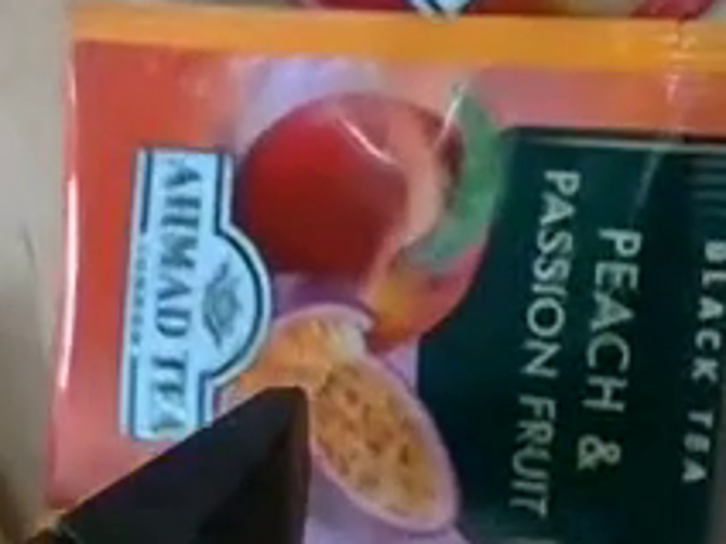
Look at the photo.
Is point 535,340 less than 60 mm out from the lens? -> no
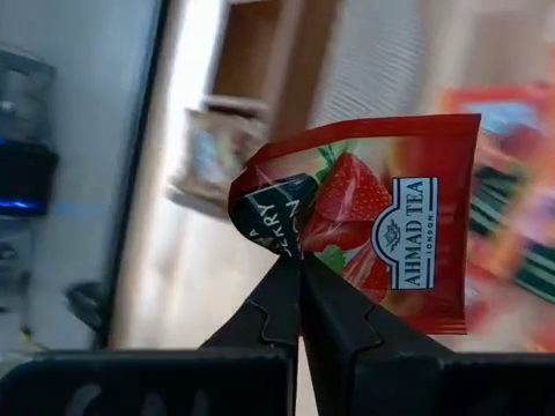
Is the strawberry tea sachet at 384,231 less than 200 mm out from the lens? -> yes
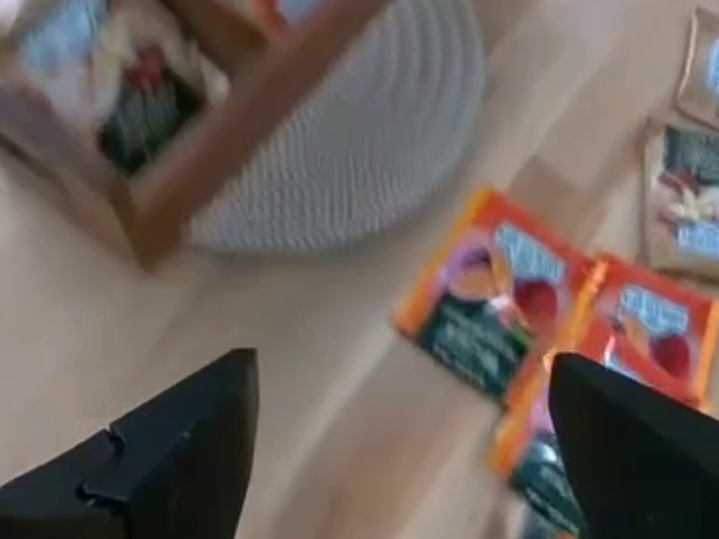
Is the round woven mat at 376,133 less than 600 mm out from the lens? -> yes
